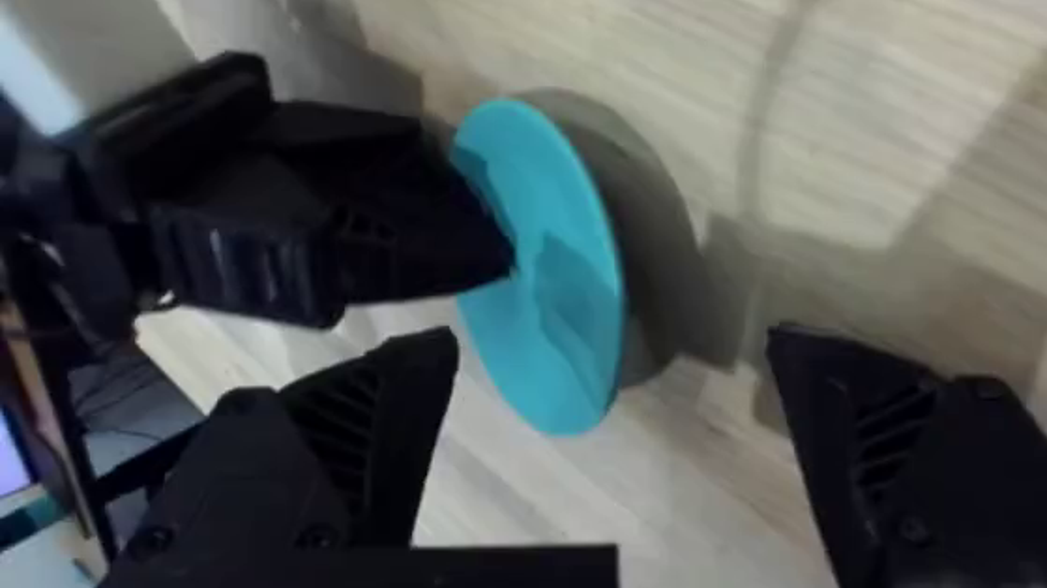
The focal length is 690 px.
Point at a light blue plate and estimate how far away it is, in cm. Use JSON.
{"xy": [544, 315], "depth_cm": 24.0}
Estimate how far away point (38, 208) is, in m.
0.199
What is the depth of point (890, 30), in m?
0.159
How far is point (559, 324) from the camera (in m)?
0.233
